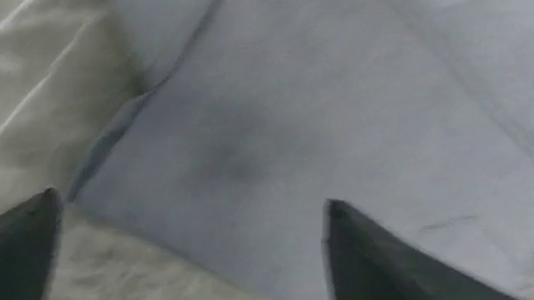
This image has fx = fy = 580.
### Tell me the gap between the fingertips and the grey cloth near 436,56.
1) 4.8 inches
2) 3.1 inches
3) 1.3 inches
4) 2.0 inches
1)

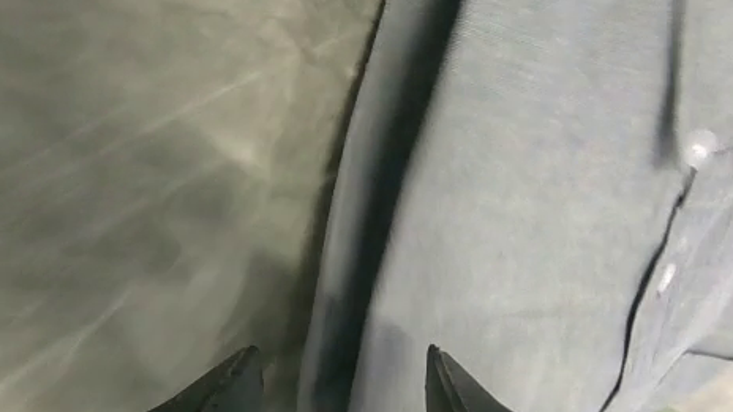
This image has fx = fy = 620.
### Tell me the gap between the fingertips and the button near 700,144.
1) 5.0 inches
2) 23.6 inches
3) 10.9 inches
1)

